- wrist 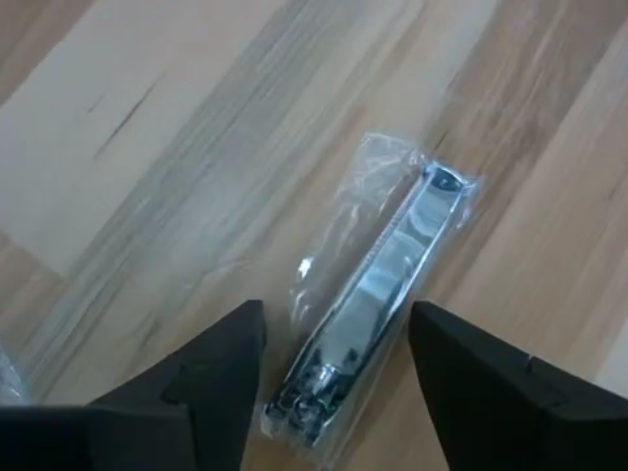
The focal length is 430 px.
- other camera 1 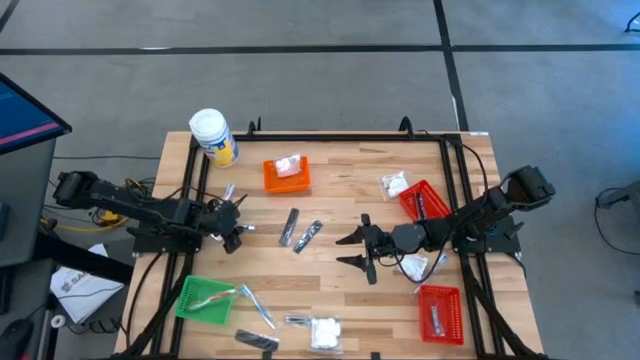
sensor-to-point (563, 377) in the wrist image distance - 7 centimetres
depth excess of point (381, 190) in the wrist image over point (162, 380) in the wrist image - 5 centimetres
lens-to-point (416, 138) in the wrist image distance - 12 centimetres
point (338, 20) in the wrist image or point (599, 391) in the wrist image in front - Point (599, 391) in the wrist image
